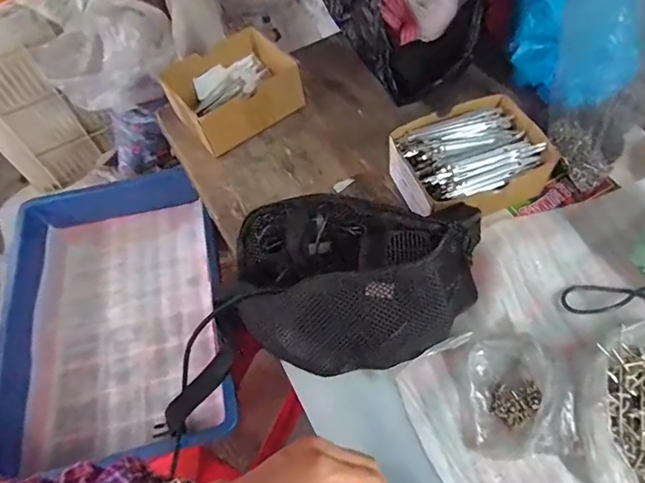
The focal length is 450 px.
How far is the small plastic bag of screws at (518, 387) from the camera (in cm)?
42.3
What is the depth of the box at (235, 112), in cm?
62.8
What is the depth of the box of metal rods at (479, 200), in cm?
54.0
